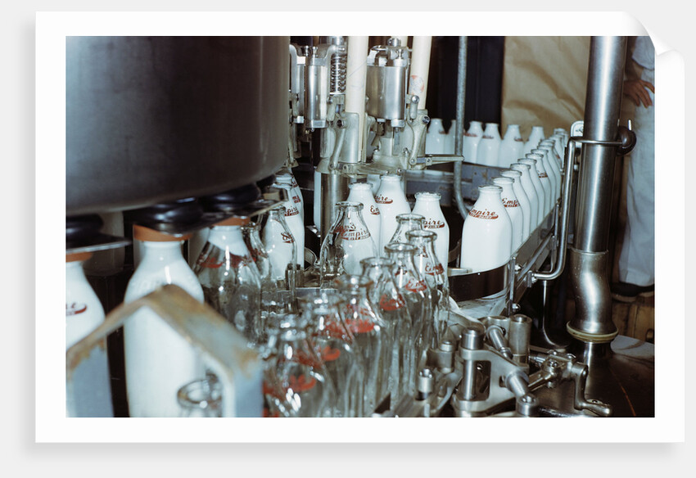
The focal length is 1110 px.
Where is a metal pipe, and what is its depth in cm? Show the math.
Pixel: (596, 194)
Edges: (586, 344), (606, 37)
Apparent size = sqrt((606 - 586)^2 + (344 - 37)^2) = 308 px
True size ≈ 69.6 cm
Distance = focal length * true size / apparent size = 1110 * 69.6 / 308 = 250.8 cm
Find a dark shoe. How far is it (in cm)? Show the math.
Pixel: (630, 291)
Edges: (612, 292), (654, 290)
Apparent size = sqrt((654 - 612)^2 + (292 - 290)^2) = 42 px
True size ≈ 14.9 cm
Distance = focal length * true size / apparent size = 1110 * 14.9 / 42 = 393.8 cm
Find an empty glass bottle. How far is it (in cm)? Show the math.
Pixel: (413, 301)
Edges: (404, 244), (413, 390)
Apparent size = sqrt((413 - 404)^2 + (390 - 244)^2) = 146 px
True size ≈ 24.5 cm
Distance = focal length * true size / apparent size = 1110 * 24.5 / 146 = 186.3 cm
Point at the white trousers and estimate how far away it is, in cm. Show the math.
Pixel: (640, 200)
Edges: (637, 285), (647, 70)
Apparent size = sqrt((647 - 637)^2 + (285 - 70)^2) = 215 px
True size ≈ 73.5 cm
Distance = focal length * true size / apparent size = 1110 * 73.5 / 215 = 379.5 cm
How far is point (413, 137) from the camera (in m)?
2.54
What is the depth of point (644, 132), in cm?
372.0
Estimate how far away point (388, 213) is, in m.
2.35
